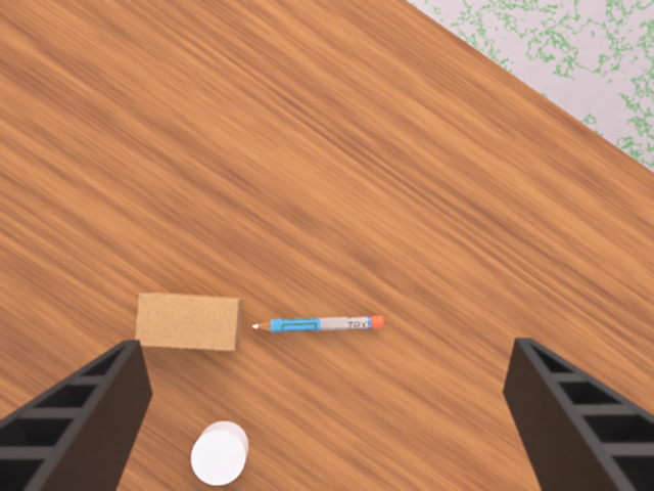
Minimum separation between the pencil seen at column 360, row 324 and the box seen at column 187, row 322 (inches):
0.3
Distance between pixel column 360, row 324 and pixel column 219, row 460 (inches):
4.7
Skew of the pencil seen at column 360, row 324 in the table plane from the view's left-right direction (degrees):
2
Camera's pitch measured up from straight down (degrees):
5
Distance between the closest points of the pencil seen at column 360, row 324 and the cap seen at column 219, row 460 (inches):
2.5
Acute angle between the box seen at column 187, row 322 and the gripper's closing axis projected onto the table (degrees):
4
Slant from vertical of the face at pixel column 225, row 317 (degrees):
90
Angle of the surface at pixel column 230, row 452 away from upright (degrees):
90
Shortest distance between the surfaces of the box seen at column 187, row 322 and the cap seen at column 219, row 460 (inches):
2.0
